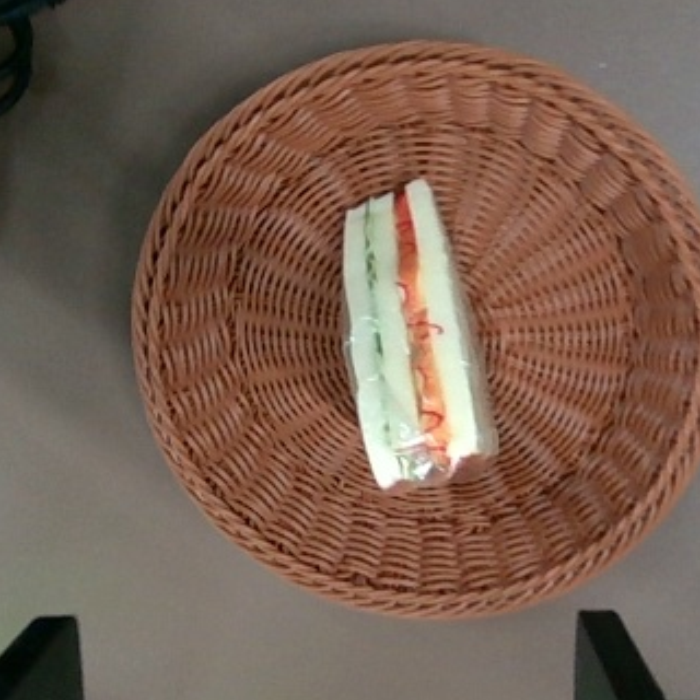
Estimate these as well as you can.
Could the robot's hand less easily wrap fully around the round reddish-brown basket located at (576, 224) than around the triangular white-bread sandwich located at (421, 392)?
Yes
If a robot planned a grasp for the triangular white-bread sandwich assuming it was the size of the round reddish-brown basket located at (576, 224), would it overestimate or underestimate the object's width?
Overestimate
